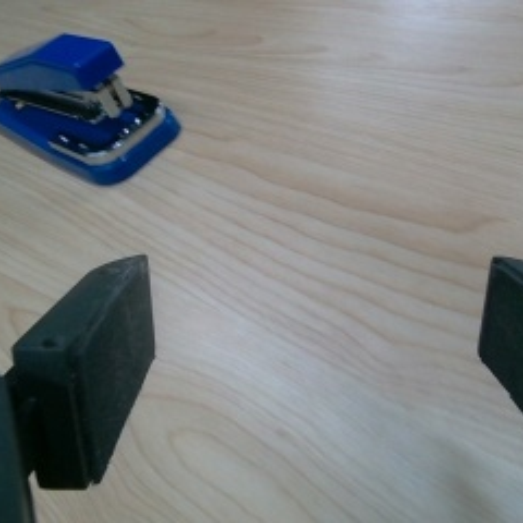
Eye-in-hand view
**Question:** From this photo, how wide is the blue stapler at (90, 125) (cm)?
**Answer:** ~8.5 cm

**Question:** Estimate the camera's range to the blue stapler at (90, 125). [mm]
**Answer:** ~245 mm

